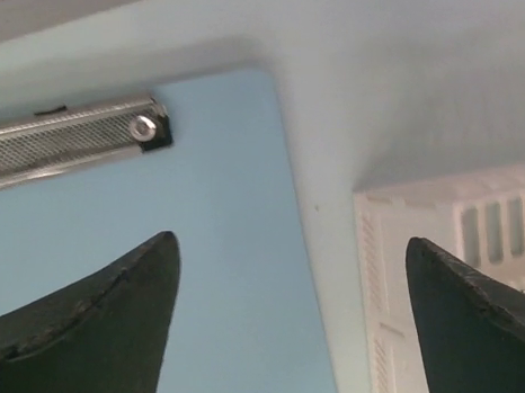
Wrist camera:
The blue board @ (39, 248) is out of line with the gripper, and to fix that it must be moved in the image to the right.
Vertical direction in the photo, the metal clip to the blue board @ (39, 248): down.
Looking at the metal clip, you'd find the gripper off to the right in this shot.
